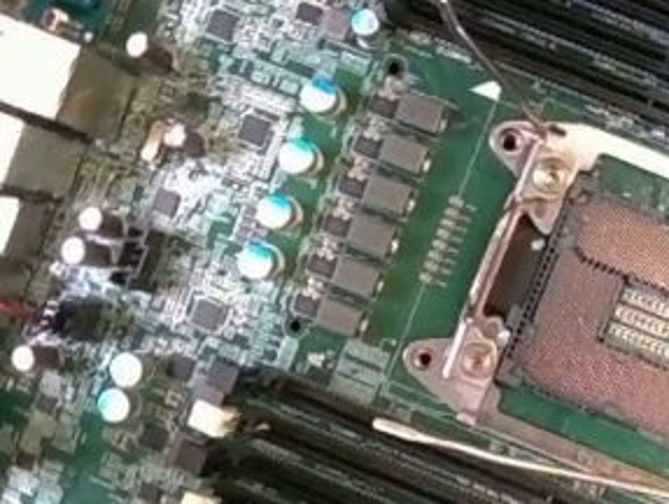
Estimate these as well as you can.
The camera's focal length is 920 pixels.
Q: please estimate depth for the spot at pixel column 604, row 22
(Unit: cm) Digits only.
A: 21.5
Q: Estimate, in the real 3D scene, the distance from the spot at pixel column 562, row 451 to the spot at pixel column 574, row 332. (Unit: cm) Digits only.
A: 2.9
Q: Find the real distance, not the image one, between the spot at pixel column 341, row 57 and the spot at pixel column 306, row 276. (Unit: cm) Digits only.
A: 5.3
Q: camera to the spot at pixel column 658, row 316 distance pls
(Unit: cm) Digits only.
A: 20.9
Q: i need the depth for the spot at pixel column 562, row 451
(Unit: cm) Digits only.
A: 21.1
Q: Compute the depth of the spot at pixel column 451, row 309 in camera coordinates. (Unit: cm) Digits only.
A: 22.0
